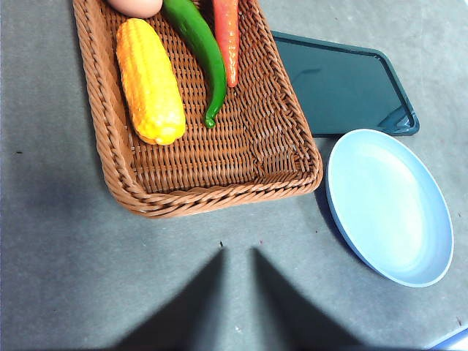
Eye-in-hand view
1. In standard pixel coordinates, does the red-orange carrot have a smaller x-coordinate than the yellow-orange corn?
No.
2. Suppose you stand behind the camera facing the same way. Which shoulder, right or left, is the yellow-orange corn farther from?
Right.
